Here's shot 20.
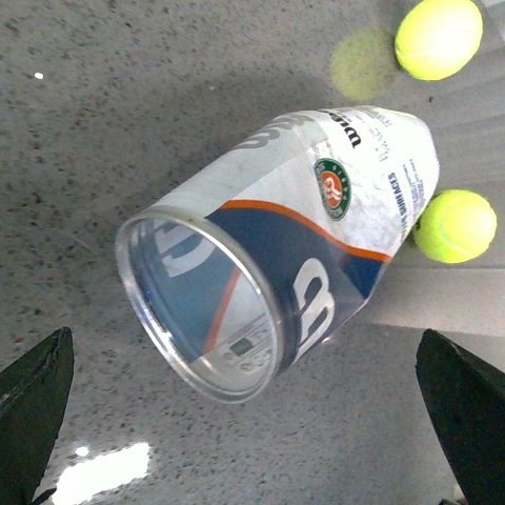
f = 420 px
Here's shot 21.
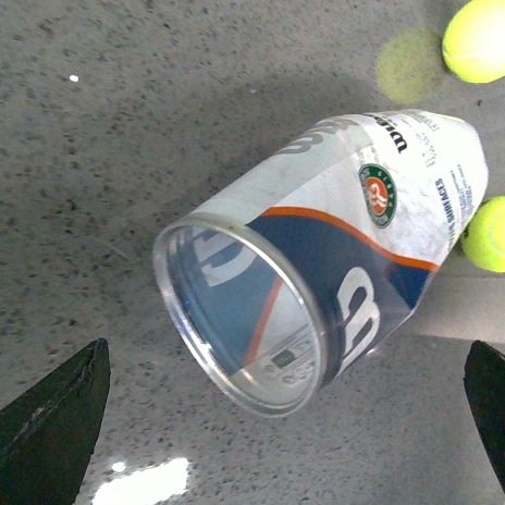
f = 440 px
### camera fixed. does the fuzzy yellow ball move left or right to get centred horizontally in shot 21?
Left.

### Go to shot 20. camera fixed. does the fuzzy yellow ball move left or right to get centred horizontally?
Left.

